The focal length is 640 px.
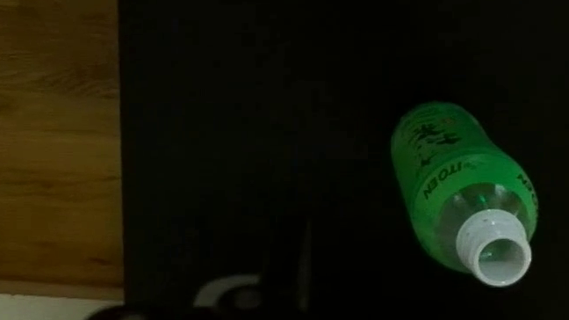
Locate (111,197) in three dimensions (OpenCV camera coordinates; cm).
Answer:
(-25.0, 5.5, 98.2)

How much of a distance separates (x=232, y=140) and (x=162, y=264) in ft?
0.377

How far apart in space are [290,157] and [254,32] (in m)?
0.093

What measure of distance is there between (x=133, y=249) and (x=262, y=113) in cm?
14.8

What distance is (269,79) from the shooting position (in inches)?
18.28

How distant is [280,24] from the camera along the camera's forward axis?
0.453 m

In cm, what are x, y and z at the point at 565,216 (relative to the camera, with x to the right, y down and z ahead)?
(21.6, 4.4, 47.4)

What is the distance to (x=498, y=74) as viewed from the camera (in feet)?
1.473

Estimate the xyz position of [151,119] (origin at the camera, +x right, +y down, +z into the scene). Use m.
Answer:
(-0.095, -0.029, 0.480)

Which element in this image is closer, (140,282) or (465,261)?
(465,261)

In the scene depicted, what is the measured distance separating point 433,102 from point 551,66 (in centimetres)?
9.0

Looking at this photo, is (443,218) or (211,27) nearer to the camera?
(443,218)

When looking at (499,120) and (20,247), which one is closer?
(499,120)

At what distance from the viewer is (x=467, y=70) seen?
0.450 metres

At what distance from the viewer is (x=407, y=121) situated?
438 millimetres

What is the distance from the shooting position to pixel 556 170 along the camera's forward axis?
46.5 centimetres

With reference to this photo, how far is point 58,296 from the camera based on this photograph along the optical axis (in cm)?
102.3

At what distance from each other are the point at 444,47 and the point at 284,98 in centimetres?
12.0

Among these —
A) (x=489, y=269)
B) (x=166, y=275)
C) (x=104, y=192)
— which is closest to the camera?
(x=489, y=269)

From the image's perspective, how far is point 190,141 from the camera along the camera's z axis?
48.2cm

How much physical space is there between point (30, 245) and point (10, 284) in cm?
7.3

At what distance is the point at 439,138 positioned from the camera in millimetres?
366

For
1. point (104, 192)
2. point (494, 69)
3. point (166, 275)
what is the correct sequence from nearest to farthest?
point (494, 69) → point (166, 275) → point (104, 192)
